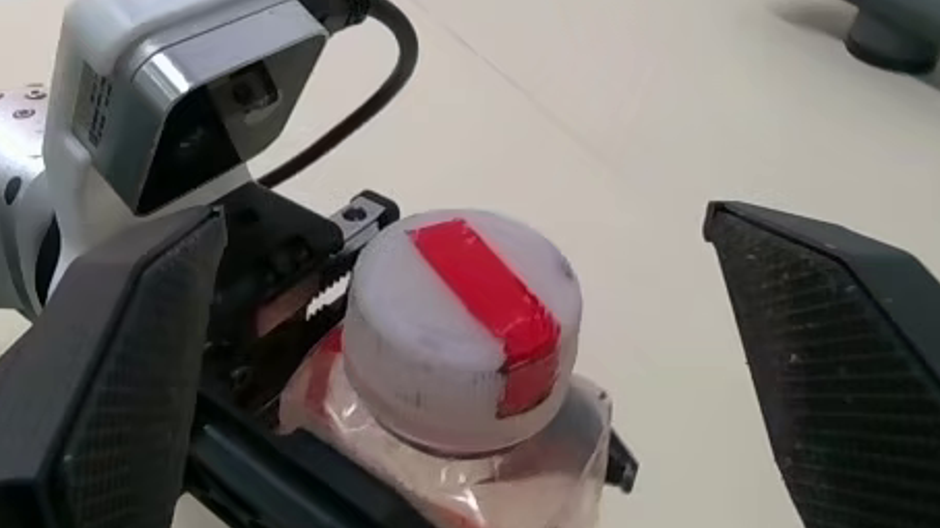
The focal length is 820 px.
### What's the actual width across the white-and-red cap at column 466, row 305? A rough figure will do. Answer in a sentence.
The white-and-red cap at column 466, row 305 is roughly 4 cm across.

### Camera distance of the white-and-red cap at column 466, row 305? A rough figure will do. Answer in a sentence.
From the viewpoint of this photo, the white-and-red cap at column 466, row 305 is 12 cm away.

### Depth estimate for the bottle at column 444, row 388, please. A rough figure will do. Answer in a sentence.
From the viewpoint of this photo, the bottle at column 444, row 388 is 12 cm away.

